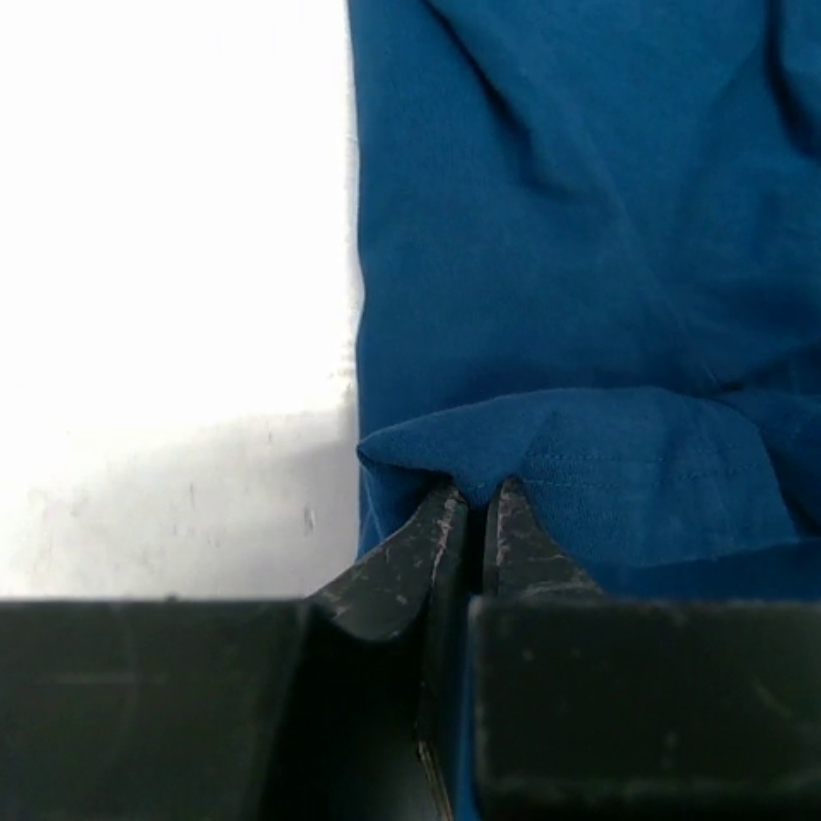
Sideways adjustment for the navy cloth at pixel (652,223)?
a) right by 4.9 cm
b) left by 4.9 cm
a) right by 4.9 cm
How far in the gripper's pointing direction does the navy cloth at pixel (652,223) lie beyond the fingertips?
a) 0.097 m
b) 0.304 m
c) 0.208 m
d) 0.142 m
a) 0.097 m
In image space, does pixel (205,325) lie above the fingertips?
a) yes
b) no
a) yes
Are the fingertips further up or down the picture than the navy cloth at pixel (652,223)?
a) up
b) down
b) down
